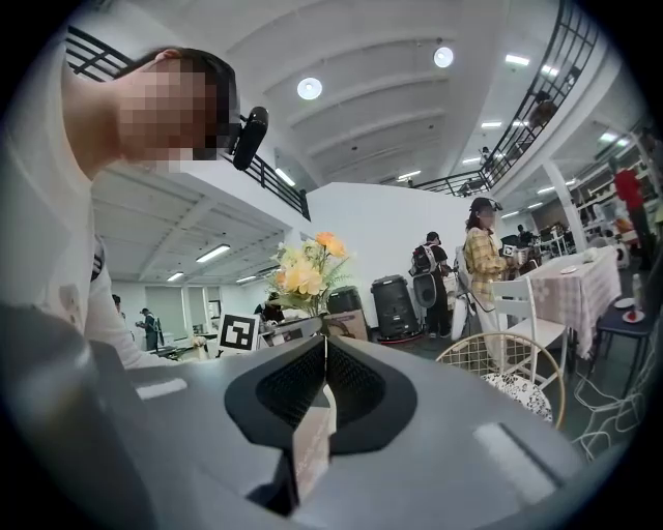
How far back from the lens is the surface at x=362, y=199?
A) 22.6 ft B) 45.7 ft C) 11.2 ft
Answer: C) 11.2 ft
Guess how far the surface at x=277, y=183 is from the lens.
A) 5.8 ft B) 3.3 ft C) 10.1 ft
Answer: C) 10.1 ft
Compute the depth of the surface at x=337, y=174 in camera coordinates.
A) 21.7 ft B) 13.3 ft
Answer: A) 21.7 ft
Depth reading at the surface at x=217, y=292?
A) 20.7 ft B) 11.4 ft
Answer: A) 20.7 ft
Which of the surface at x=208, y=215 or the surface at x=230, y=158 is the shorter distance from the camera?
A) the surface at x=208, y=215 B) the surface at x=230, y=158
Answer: B) the surface at x=230, y=158
